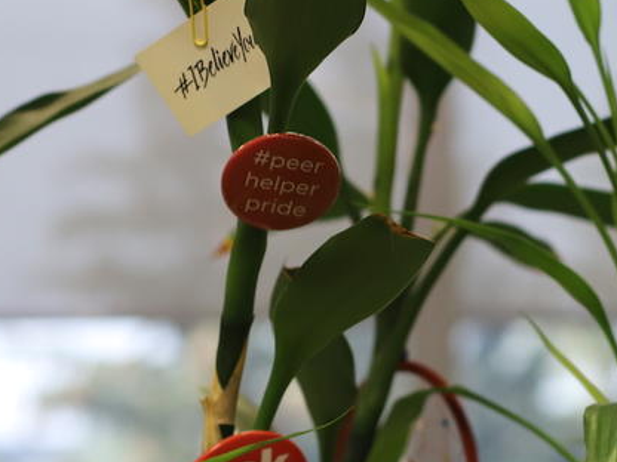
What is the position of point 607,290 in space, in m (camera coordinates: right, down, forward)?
(0.88, 0.18, 4.41)

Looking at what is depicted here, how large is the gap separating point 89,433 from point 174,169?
2.76 feet

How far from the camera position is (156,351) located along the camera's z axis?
4592 millimetres

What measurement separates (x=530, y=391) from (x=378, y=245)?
396 cm

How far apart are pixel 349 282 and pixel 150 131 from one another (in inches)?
155

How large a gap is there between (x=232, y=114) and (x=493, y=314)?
153 inches

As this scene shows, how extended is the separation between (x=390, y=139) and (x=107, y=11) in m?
3.89

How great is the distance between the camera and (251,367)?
4451 mm

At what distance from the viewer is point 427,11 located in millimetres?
814

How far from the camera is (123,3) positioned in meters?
4.63

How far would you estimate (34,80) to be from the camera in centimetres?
464

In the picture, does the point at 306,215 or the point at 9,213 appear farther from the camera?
the point at 9,213

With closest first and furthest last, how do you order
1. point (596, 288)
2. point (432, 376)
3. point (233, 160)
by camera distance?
point (233, 160), point (432, 376), point (596, 288)

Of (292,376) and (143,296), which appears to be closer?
(292,376)

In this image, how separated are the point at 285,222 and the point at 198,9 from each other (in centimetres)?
11

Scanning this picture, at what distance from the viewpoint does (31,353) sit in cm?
461

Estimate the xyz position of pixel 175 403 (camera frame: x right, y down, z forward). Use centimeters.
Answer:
(-40, 52, 457)

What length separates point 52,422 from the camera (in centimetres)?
461

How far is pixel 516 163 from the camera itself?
78 centimetres

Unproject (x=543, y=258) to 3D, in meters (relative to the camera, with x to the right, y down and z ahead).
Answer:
(0.12, 0.01, 0.76)

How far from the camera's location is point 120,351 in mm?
4593

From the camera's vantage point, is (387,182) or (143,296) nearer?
(387,182)

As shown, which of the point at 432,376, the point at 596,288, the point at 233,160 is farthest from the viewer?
the point at 596,288
